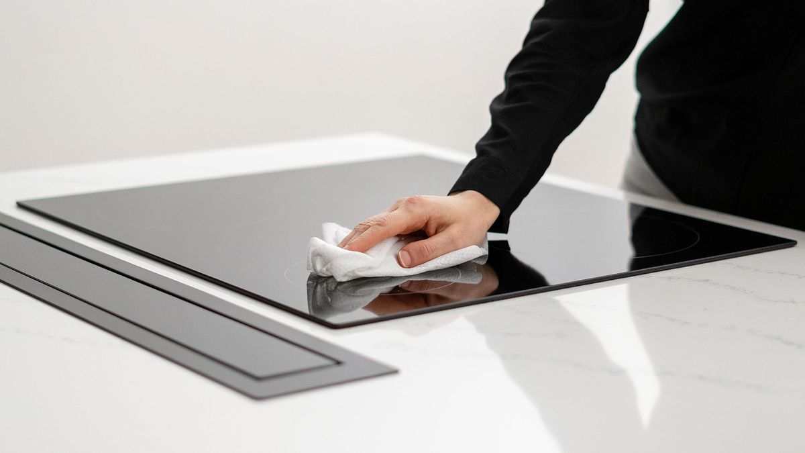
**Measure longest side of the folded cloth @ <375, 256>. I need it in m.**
0.16 m.

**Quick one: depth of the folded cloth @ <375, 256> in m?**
1.34 m.

